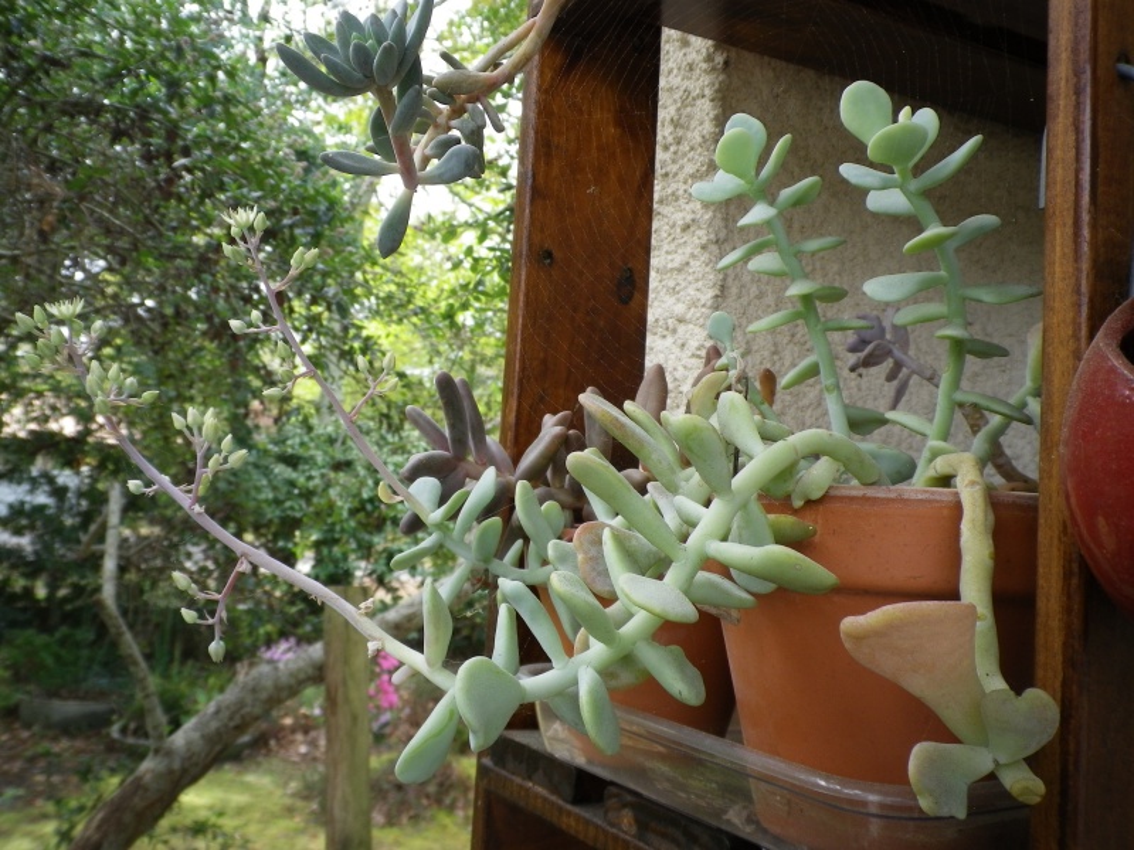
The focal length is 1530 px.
From the lens, the green leaf at (x=774, y=565) is about 25.0 in away.
The depth at the terracotta pot rim at (x=919, y=493) is 26.4 in.
The camera sees the spot at pixel (x=888, y=721) at a depth of 26.1 in.
The vector from the spot at pixel (x=827, y=682) to the terracotta pot at (x=872, y=575) has a length of 2.0 in.
The green leaf at (x=774, y=565) and the terracotta pot rim at (x=919, y=493) sit about 3.2 in from each other.
